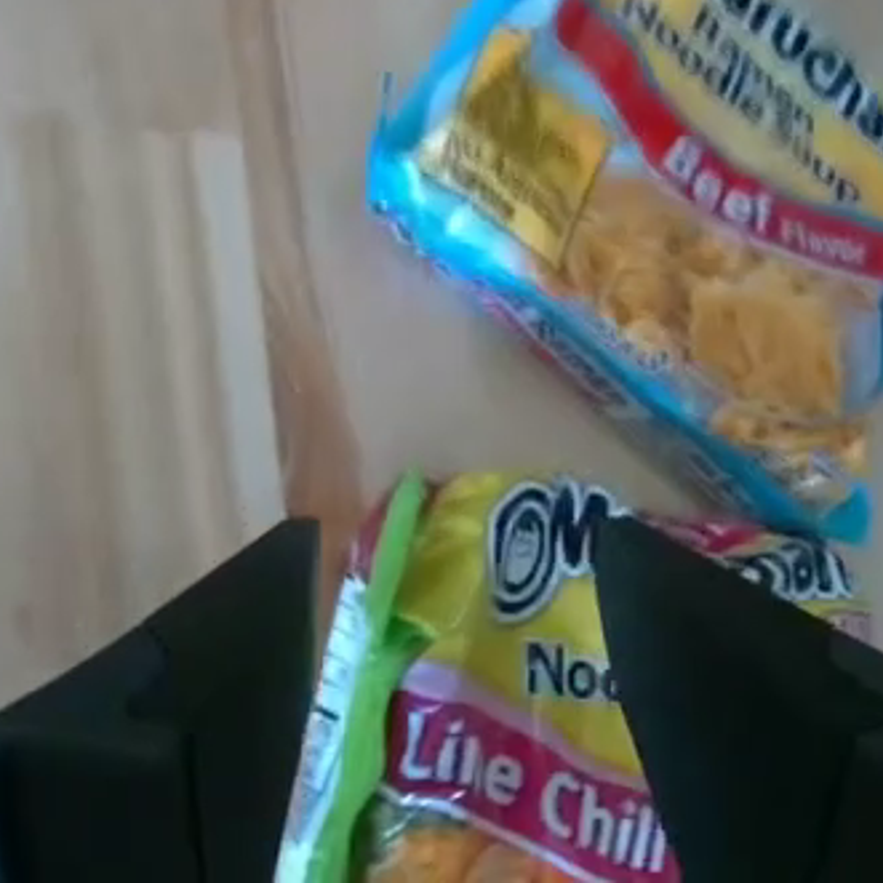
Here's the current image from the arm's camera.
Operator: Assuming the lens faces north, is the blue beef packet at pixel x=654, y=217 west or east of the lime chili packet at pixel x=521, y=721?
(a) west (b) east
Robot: (b)
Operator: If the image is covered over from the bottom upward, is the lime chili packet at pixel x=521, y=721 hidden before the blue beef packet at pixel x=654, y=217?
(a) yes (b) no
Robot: (a)
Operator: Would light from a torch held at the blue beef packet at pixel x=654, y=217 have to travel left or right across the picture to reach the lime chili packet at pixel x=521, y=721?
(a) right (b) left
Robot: (b)
